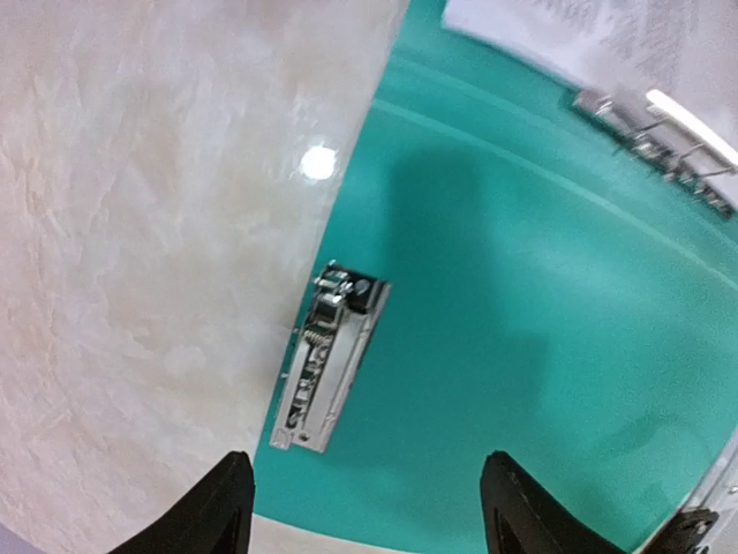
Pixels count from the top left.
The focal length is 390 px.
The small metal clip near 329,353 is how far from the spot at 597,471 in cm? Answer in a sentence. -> Going straight from the spot at 597,471 to the small metal clip near 329,353 covers 18 centimeters.
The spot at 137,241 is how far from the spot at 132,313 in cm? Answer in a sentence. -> Going straight from the spot at 132,313 to the spot at 137,241 covers 4 centimeters.
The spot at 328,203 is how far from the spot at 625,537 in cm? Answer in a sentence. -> Going straight from the spot at 625,537 to the spot at 328,203 covers 33 centimeters.
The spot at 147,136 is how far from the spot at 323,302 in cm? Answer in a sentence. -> Going straight from the spot at 323,302 to the spot at 147,136 covers 11 centimeters.
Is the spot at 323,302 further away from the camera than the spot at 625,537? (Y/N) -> N
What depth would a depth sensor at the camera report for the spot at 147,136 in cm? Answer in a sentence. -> The image puts the spot at 147,136 at a depth of 16 centimeters.
